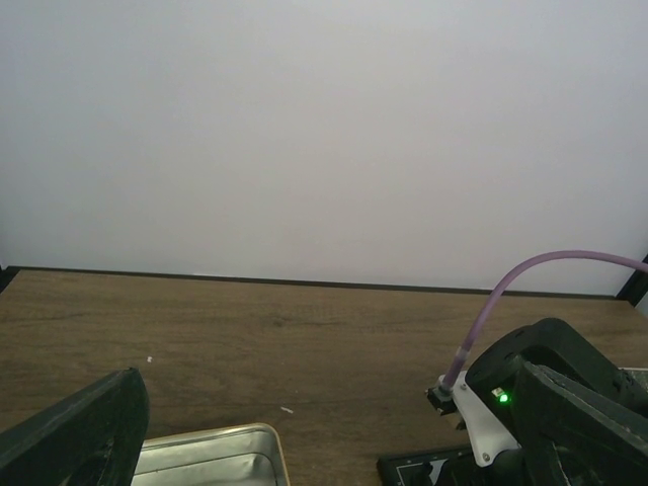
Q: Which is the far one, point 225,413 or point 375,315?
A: point 375,315
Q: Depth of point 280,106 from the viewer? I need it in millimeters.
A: 537 mm
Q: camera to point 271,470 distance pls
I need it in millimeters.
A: 398 mm
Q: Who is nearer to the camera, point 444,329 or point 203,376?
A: point 203,376
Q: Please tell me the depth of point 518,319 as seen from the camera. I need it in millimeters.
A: 697 mm
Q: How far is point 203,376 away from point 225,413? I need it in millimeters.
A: 60 mm
